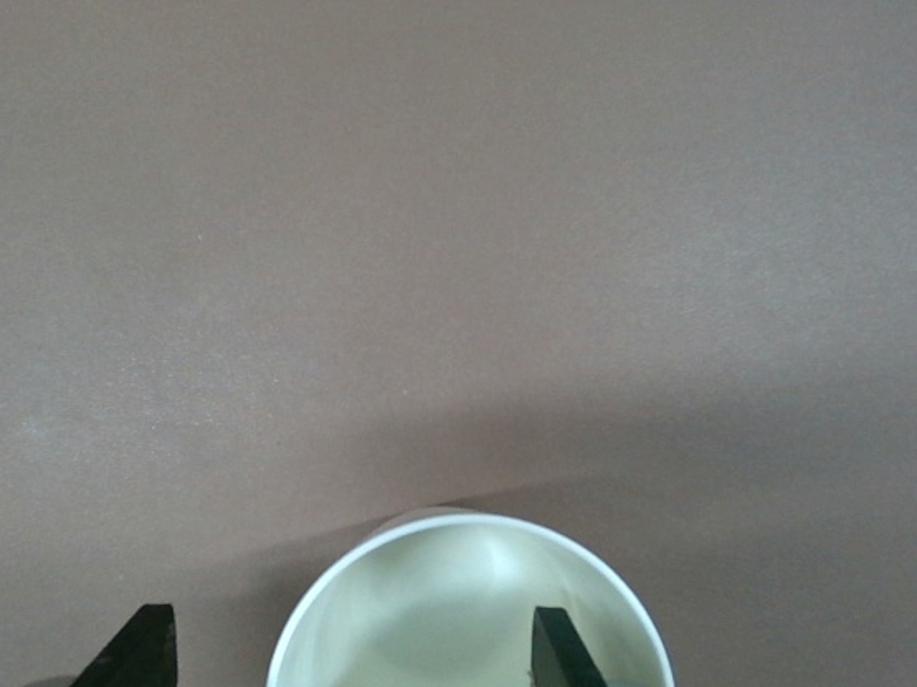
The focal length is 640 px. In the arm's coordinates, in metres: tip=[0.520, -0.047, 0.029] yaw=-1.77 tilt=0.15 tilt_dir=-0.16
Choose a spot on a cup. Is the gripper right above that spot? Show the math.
Cup: pixel (400, 684)
Spot straight below the gripper: (359, 617)
Gap right in the image ≈ 0.012 m
Gap up in the image ≈ -0.020 m
Image right, in the arm's axes = (cos(yaw), sin(yaw)) = (cos(-1.77), sin(-1.77)) = (-0.198, -0.980)
Image up, in the arm's axes = (-sin(yaw), cos(yaw)) = (0.980, -0.198)
Move = gap right × image right + gap up × image up = 0.012 × (-0.198, -0.980) + (-0.020) × (0.980, -0.198) = (-0.022, -0.008) m
New position = tip + move = (0.520, -0.047) + (-0.022, -0.008) = (0.498, -0.055) m
Distance to move = √((-0.022)² + (-0.008)²) = 0.023 m
Lined up (within 0.02 m)? 0.023 ≥ 0.02, so no
